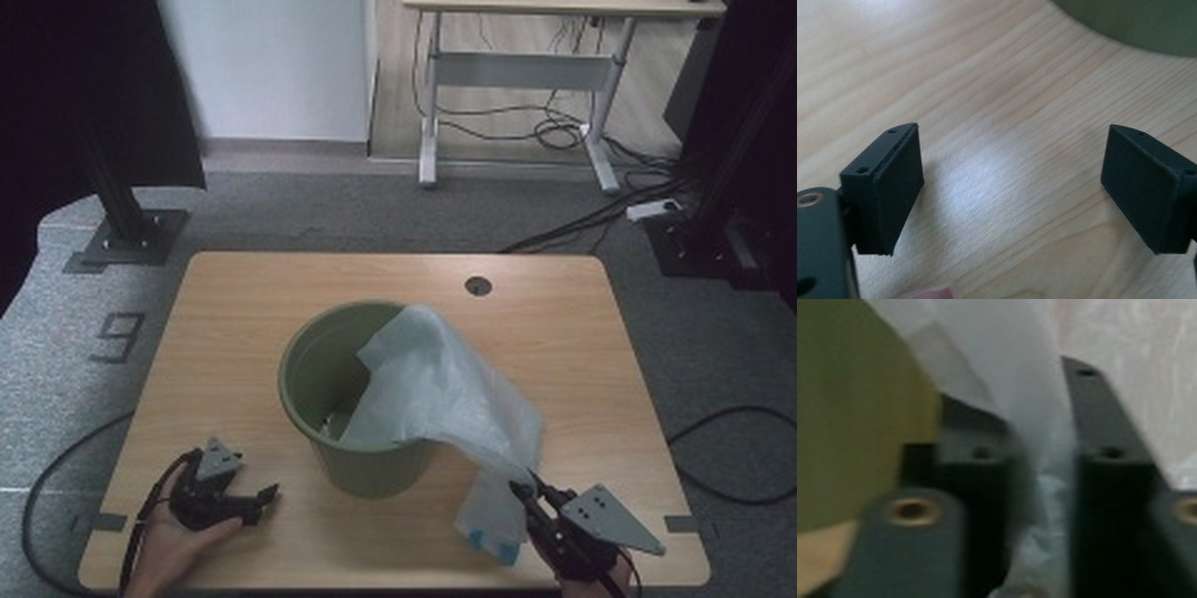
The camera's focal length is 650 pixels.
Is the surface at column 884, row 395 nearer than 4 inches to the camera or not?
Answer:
No
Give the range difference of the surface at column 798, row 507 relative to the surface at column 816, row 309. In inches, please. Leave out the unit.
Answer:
2.1
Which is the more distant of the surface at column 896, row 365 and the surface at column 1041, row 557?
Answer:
surface at column 896, row 365
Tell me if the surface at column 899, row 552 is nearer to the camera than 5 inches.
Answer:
Yes
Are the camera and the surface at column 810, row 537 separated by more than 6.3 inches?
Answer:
Yes
